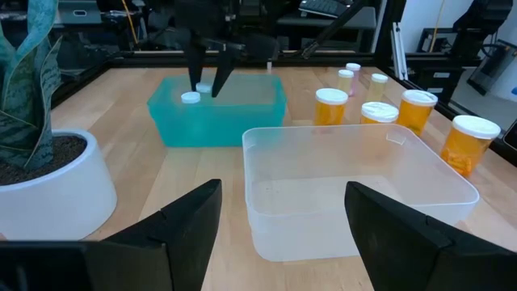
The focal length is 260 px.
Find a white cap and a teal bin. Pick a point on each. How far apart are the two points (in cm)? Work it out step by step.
White cap: at (329, 96), depth ≈ 37.8 cm
Teal bin: at (205, 124), depth ≈ 36.2 cm
Gap in the image plane ≈ 18.0 cm
Depth gap = 37.8 − 36.2 = 1.6 cm
Total distance = √(gap in the image plane² + depth gap²) = √(18.0² + 1.6²) = 18.1 cm
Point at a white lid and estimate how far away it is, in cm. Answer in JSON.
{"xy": [472, 125], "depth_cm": 30.8}
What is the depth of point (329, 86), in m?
0.611
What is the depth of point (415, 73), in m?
0.777
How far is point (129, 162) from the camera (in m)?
0.357
